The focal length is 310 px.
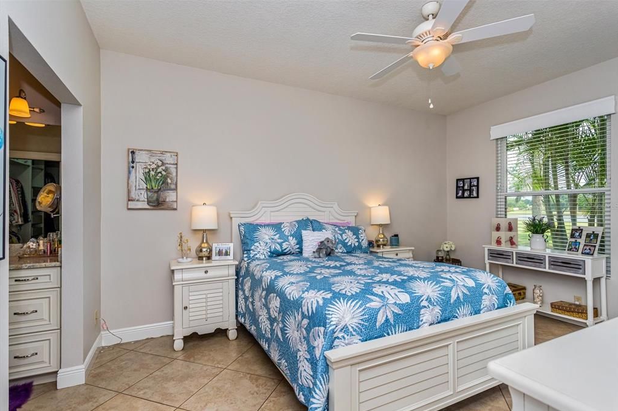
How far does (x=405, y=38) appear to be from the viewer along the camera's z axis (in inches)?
85.5

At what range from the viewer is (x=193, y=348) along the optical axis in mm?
2884

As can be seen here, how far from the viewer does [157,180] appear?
3.20m

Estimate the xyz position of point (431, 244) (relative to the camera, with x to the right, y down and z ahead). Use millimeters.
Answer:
(1911, 619, 4911)

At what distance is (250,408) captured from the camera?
1986 mm

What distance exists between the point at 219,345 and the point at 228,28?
2.84 m

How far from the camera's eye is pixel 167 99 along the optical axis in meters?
3.29

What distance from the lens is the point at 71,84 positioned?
2118 millimetres

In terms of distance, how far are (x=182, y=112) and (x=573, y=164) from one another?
440 cm

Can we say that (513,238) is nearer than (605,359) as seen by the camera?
No

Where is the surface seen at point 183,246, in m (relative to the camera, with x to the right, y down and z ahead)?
(-1.32, 0.43, 3.31)

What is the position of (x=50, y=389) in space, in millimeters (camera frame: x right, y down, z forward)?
(-1815, 1292, 2204)

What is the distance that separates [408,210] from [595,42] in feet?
8.83

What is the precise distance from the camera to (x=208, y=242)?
3341 mm

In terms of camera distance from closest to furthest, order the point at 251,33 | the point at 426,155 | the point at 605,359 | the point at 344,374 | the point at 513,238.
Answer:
the point at 605,359, the point at 344,374, the point at 251,33, the point at 513,238, the point at 426,155

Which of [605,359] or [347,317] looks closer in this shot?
[605,359]

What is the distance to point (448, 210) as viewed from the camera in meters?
5.06

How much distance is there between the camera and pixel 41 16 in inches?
64.8

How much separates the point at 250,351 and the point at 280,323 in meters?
0.93

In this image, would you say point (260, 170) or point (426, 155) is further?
point (426, 155)

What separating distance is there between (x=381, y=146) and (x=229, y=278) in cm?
284

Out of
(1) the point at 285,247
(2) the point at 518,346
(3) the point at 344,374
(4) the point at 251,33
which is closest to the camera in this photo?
(3) the point at 344,374

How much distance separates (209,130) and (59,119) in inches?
53.3
